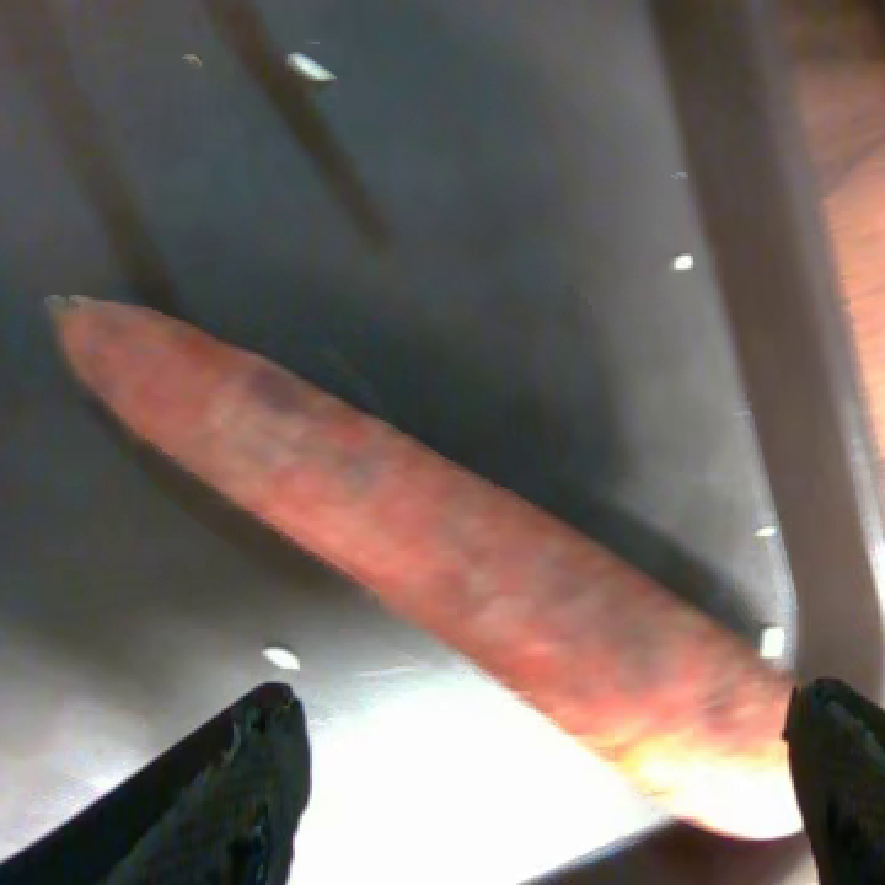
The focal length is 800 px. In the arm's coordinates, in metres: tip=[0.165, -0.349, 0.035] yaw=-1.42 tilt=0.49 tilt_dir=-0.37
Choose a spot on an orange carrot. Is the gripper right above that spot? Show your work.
Orange carrot: pixel (615, 660)
Going straight down, the gripper lands at: (486, 654)
Offset right in the picture: about 0.019 m
Offset up in the picture: about -0.001 m
Picture right, in the arm's axes = (cos(yaw), sin(yaw)) = (cos(-1.42), sin(-1.42)) = (0.150, -0.989)
Picture up, in the arm's axes = (-sin(yaw), cos(yaw)) = (0.989, 0.150)
Move = offset right * picture right + offset up * picture up = 0.019 * (0.150, -0.989) + (-0.001) * (0.989, 0.150) = (0.002, -0.019) m
Target = tip + move = (0.165, -0.349) + (0.002, -0.019) = (0.167, -0.368) m
Distance to move = sqrt(0.002^2 + (-0.019)^2) = 0.019 m
Lined up (within 0.02 m)? 0.019 < 0.02, so yes
